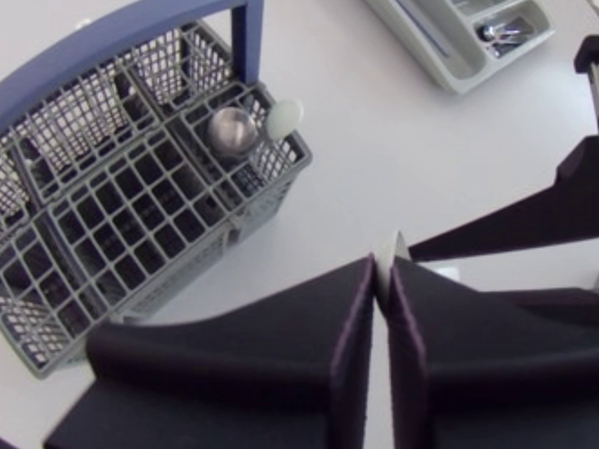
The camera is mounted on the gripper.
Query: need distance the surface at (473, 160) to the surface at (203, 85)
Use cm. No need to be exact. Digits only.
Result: 30
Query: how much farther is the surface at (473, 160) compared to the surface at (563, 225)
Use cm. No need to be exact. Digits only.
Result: 31
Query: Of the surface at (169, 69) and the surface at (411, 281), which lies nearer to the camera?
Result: surface at (411, 281)
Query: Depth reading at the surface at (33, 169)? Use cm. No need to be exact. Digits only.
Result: 21
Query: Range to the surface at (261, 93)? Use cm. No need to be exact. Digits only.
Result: 25
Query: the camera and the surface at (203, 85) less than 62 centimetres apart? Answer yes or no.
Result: yes
